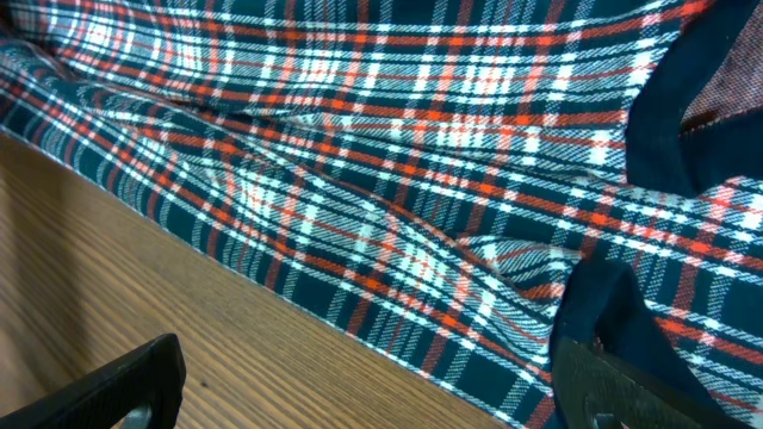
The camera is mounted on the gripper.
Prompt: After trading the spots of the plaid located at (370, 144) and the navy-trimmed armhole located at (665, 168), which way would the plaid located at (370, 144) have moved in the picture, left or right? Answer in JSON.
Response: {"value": "right"}

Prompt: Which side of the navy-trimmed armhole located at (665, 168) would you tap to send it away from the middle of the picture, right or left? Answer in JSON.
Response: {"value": "left"}

